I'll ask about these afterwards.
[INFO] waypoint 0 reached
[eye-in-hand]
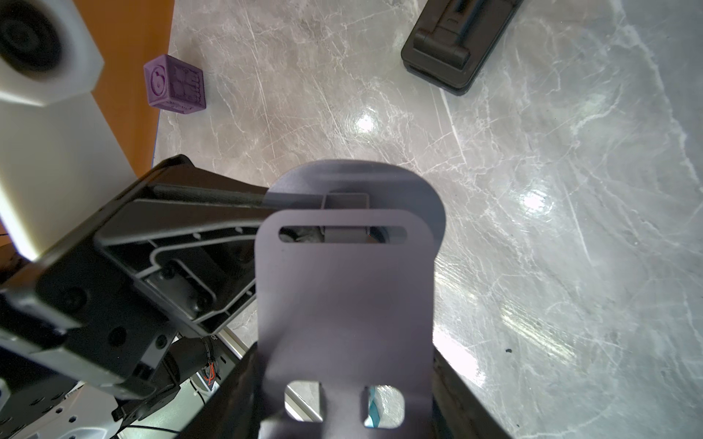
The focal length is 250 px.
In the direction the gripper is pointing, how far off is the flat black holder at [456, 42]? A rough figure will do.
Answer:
Estimated 18 centimeters.
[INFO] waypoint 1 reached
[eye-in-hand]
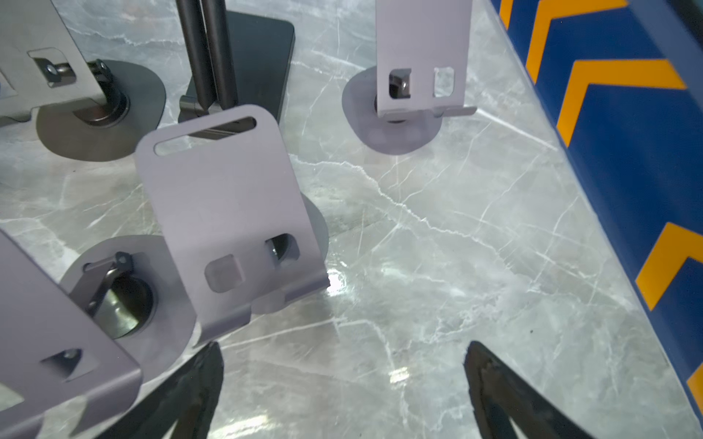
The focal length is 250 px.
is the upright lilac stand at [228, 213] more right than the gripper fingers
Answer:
Nope.
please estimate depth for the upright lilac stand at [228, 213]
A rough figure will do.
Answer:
11 centimeters or so.
